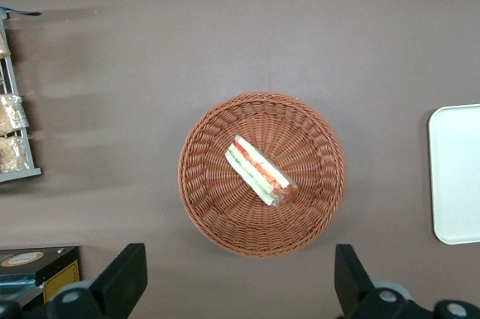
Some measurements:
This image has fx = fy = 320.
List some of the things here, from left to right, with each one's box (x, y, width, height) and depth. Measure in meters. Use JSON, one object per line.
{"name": "gray metal rack", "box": [0, 8, 41, 175], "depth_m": 0.588}
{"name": "plastic wrapped bread", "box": [0, 93, 29, 43], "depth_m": 0.572}
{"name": "plastic wrapped bread", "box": [0, 136, 30, 37], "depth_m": 0.579}
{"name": "black yellow box", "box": [0, 246, 81, 63], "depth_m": 0.504}
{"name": "brown wicker basket", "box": [179, 92, 167, 165], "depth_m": 0.598}
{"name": "plastic wrapped bread", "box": [225, 136, 74, 71], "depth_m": 0.491}

